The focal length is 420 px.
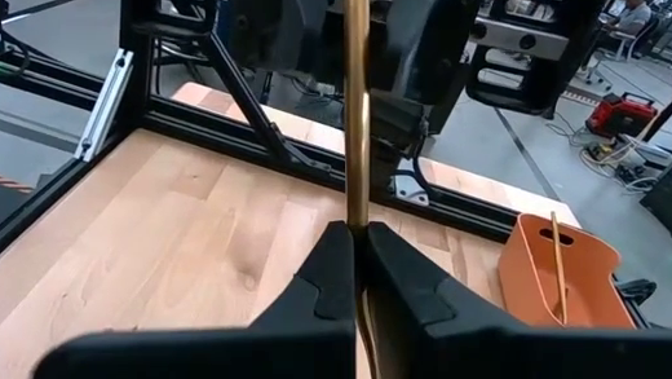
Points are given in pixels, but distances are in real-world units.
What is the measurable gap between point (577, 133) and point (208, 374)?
4.741 m

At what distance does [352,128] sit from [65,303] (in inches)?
14.05

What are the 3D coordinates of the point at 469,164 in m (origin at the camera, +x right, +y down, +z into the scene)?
(0.904, -0.169, 2.901)

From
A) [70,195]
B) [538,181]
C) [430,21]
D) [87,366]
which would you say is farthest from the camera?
[538,181]

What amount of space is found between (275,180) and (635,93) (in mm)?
5143

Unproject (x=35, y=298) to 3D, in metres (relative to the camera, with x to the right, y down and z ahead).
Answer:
(-0.258, 0.093, 0.346)

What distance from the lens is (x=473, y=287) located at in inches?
21.31

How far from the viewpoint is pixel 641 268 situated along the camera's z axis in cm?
252.2

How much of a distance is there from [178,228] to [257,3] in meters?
0.364

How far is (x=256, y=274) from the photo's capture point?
0.445 m

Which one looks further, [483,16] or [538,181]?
[538,181]

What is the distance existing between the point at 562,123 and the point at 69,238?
15.218 ft

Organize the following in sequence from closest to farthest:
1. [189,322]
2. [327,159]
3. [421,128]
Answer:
[189,322] → [421,128] → [327,159]

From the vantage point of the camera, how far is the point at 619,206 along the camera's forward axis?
3137 mm

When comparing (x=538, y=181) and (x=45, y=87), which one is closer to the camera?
(x=45, y=87)

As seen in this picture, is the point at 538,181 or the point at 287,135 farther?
the point at 538,181

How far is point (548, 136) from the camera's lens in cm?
391.1

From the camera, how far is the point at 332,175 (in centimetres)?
60.7

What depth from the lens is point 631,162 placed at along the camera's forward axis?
141.71 inches

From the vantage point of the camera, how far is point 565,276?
1.979ft

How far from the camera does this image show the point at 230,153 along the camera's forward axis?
0.598 m

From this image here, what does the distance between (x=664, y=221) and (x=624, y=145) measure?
105.6cm

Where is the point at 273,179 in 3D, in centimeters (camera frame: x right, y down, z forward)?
(-8.9, -1.5, 59.0)
